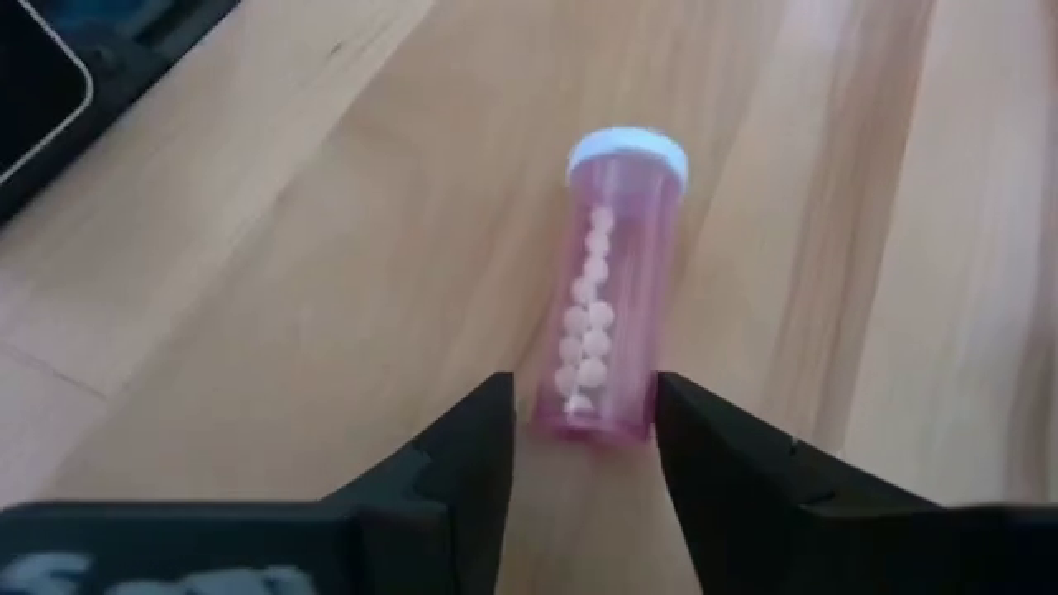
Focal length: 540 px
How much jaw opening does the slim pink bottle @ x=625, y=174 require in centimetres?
2 cm
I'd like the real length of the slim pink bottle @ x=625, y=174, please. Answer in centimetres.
6 cm
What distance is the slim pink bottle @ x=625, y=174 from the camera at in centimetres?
11 cm
